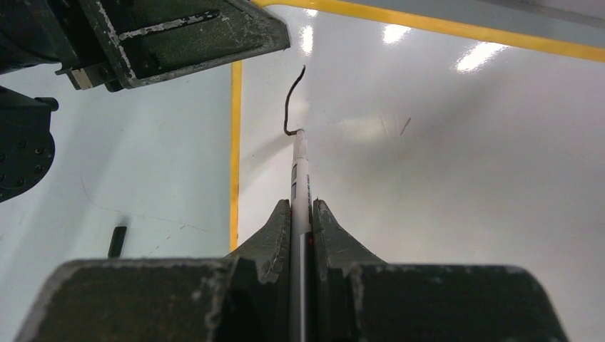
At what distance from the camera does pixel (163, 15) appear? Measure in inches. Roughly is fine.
6in.
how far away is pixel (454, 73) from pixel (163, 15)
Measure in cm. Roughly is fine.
15cm.
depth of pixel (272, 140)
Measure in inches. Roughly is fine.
8in.
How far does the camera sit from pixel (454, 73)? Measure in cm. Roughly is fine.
16cm.
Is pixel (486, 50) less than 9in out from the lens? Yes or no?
Yes.
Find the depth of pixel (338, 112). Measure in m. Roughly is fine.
0.18m.
